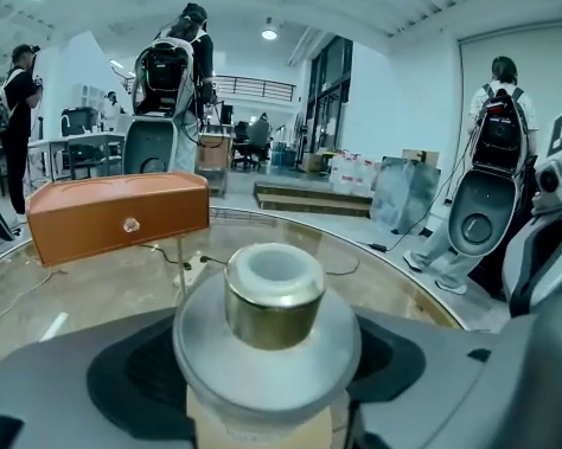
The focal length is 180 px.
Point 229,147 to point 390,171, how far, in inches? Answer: 75.8
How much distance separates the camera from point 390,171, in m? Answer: 1.912
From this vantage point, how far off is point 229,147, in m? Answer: 1.977
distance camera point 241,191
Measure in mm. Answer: 2526
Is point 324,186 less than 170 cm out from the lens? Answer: no
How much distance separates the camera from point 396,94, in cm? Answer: 222.8
